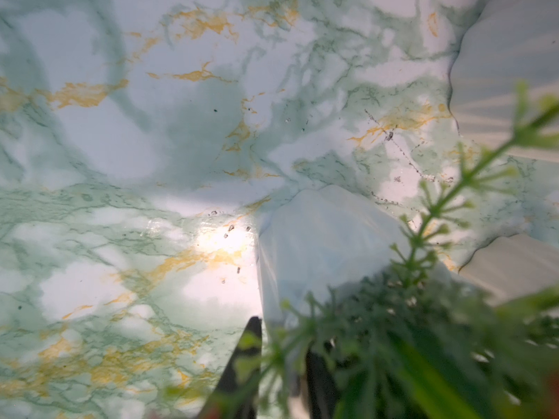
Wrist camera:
The surface at (199, 101) is at a depth of 0.121 m.
The surface at (225, 139) and the surface at (188, 398) differ in depth, and the closer of them is the surface at (225, 139).
The camera sees the surface at (208, 162) at a depth of 0.132 m.
Taking depth into account, the surface at (208, 162) and the surface at (410, 33) are 0.133 m apart.
The camera depth at the surface at (410, 33) is 0.129 m.
In camera coordinates, the surface at (30, 326) has a depth of 0.144 m.
